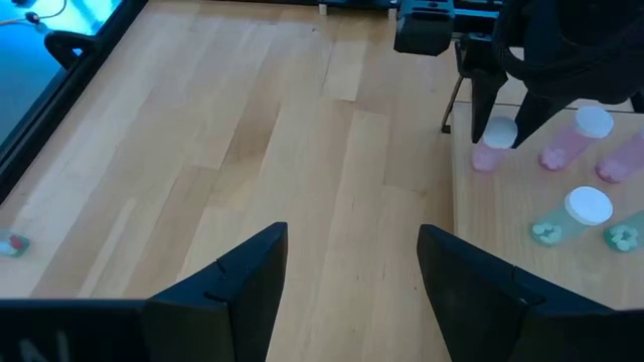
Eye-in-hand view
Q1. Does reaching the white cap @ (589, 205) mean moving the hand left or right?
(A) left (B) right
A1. B

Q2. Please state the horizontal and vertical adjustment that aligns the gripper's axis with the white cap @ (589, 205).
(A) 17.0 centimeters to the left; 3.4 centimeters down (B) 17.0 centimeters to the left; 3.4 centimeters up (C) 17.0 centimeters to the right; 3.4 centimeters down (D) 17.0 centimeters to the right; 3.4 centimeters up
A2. C

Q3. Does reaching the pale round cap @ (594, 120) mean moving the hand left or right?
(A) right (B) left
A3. A

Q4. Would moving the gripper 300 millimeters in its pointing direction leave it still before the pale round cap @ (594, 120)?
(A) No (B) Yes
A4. A

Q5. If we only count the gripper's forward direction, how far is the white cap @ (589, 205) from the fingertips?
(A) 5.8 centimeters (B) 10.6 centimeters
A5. B

